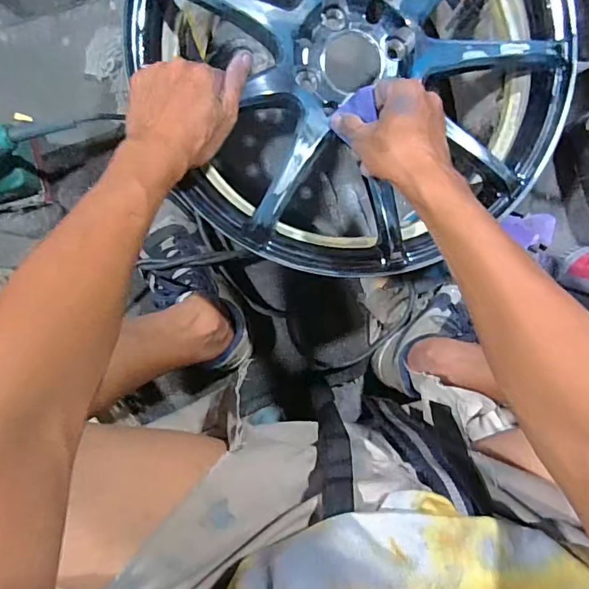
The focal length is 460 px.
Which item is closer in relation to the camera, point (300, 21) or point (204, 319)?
point (300, 21)

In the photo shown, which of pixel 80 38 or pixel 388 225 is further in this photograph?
pixel 80 38

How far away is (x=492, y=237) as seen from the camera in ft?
1.041

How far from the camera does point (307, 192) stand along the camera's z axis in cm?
64.3

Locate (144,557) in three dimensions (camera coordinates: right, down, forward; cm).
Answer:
(-10.0, 17.7, 32.0)

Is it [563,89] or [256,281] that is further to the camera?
[256,281]

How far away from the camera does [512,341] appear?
1.006 ft

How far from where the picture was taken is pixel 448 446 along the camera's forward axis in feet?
1.387

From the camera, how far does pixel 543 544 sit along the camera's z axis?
1.125 ft

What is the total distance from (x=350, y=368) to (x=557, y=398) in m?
0.415

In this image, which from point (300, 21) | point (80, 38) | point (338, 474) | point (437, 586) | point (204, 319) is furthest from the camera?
point (80, 38)

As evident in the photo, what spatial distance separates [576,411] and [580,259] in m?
0.430

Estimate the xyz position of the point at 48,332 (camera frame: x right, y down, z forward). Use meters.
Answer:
(-0.127, 0.020, 0.247)

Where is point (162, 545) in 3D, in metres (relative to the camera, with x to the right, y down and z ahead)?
(-0.090, 0.174, 0.328)

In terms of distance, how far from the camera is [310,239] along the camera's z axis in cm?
49.5

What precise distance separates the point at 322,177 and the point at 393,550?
47.5cm

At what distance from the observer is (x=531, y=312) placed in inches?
11.67

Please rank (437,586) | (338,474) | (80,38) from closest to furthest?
(437,586)
(338,474)
(80,38)

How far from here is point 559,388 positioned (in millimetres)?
285

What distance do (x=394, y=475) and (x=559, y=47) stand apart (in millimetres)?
441

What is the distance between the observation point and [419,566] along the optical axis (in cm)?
31.2

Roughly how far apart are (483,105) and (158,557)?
0.578 m

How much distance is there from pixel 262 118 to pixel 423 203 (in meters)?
0.358
